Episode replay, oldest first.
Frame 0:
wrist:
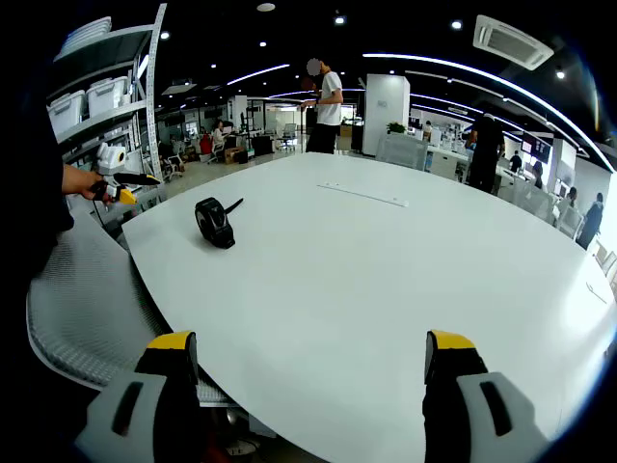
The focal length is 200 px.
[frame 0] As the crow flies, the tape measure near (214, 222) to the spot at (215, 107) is 272.1 inches.
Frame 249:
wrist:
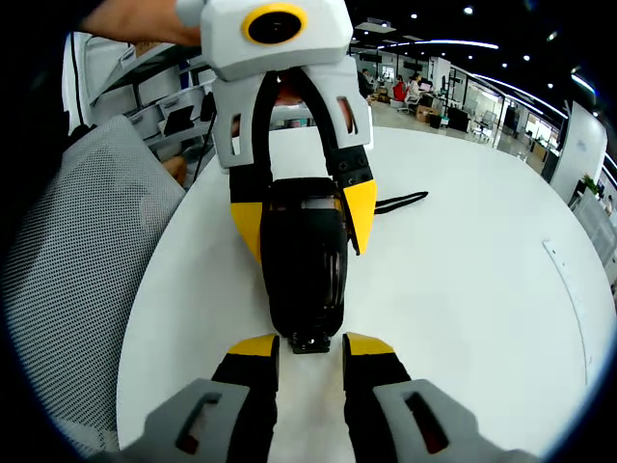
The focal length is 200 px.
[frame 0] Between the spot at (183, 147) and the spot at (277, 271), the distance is 244.2 inches.
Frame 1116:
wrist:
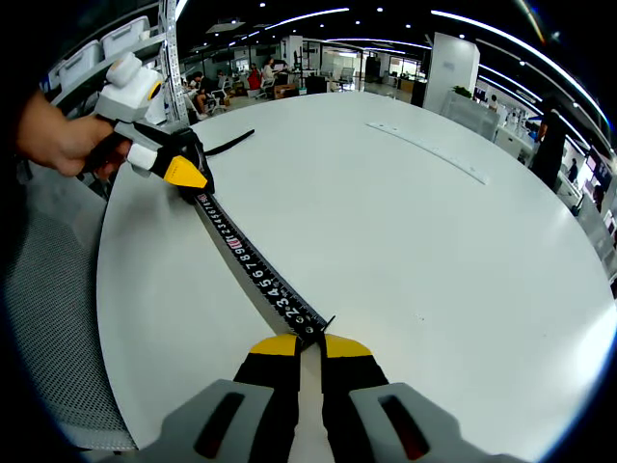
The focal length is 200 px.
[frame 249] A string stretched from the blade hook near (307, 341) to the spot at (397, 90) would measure 208.0 inches.
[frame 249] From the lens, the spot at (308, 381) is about 4.2 inches away.
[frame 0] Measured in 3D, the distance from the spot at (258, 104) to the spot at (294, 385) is 266.5 inches.
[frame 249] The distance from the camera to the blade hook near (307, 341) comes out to 4.2 inches.
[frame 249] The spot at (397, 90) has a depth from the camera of 137.1 inches.
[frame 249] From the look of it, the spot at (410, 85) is 126.7 inches from the camera.
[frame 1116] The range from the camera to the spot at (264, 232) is 7.4 inches.
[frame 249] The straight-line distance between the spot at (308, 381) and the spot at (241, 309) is 2.9 inches.
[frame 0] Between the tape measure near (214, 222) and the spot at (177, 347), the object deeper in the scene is the tape measure near (214, 222).
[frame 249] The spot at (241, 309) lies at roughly 5.7 inches from the camera.
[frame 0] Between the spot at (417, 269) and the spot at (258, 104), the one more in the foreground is the spot at (417, 269).
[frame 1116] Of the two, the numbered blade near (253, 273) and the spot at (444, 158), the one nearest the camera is the numbered blade near (253, 273).
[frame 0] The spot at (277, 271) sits 12.6 inches from the camera.
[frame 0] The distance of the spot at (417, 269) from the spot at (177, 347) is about 13.8 inches.
